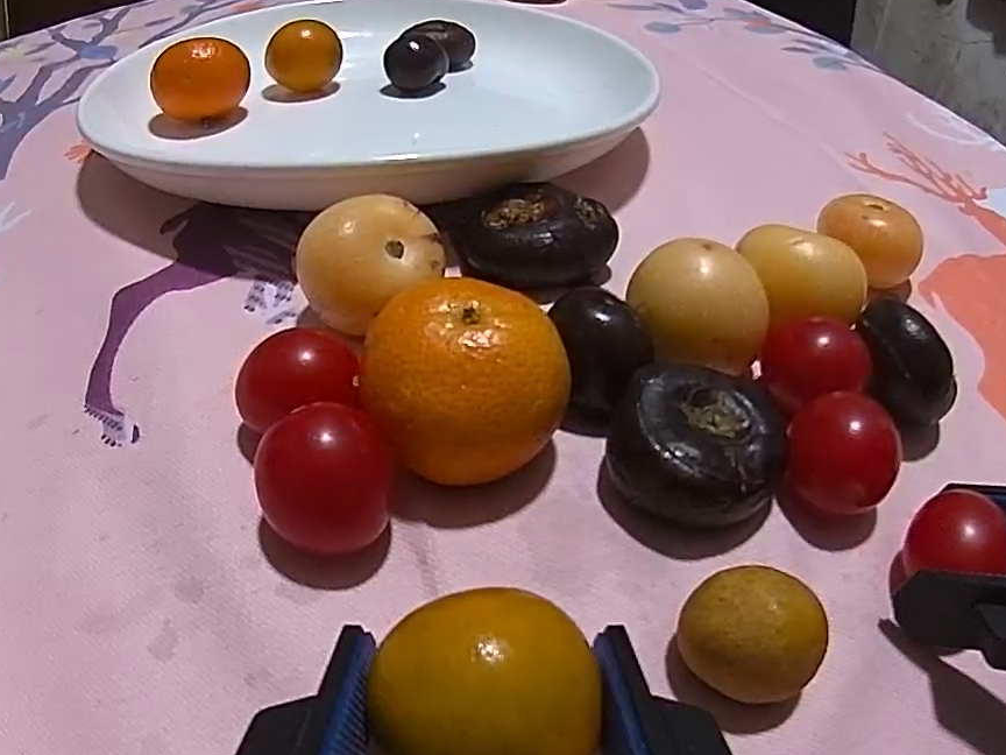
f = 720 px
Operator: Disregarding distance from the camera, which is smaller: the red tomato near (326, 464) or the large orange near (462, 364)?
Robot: red tomato
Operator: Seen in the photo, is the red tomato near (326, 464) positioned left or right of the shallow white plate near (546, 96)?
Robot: left
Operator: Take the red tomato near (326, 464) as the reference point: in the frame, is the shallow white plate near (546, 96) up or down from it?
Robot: up
